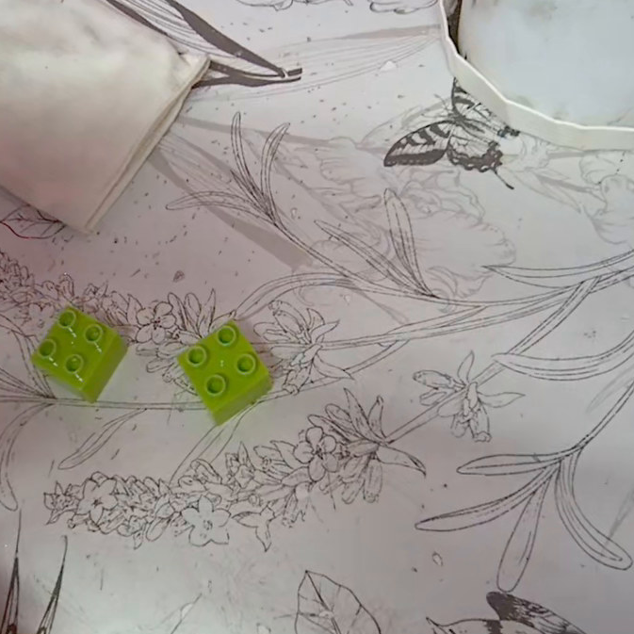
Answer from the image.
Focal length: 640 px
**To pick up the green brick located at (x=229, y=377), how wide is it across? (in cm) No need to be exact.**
A gripper closing on the green brick located at (x=229, y=377) needs an opening of about 3 centimeters.

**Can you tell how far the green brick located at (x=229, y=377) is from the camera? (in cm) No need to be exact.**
From the viewpoint of this photo, the green brick located at (x=229, y=377) is 28 centimeters away.

